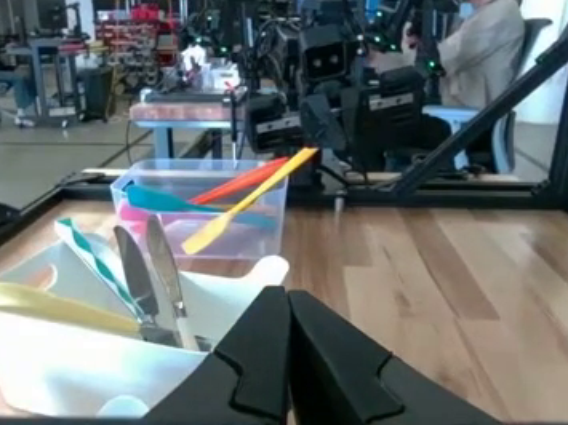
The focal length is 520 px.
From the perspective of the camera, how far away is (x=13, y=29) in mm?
3897

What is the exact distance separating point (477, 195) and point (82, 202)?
536 mm

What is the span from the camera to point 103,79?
3.96 metres

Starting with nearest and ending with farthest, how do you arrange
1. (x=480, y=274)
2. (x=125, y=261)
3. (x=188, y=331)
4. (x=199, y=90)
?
(x=188, y=331) → (x=125, y=261) → (x=480, y=274) → (x=199, y=90)

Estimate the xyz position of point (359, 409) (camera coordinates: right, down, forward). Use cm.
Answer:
(0.9, 2.3, 6.2)

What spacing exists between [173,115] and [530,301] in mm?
1482

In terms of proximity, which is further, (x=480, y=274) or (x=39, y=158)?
(x=39, y=158)

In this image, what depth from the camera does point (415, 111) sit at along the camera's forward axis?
1.936 ft

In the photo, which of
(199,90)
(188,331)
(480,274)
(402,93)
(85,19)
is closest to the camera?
(188,331)

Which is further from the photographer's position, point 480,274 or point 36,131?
point 36,131

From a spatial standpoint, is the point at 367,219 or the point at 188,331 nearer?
the point at 188,331

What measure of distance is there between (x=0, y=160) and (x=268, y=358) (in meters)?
3.90

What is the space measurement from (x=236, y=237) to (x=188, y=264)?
0.07 meters

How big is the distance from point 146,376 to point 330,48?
1.256 feet

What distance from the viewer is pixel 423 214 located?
0.65 metres

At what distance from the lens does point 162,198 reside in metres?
0.58

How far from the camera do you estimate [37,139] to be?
3.86m

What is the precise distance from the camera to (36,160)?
3401 mm

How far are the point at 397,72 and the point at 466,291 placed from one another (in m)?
0.24

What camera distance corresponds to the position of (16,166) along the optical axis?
128.74 inches

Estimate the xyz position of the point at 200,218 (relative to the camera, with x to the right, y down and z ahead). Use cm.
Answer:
(-9.5, 0.7, 58.0)

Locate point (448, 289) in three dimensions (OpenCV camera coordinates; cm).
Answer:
(14.8, 7.1, 48.2)

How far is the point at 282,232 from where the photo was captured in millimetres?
603
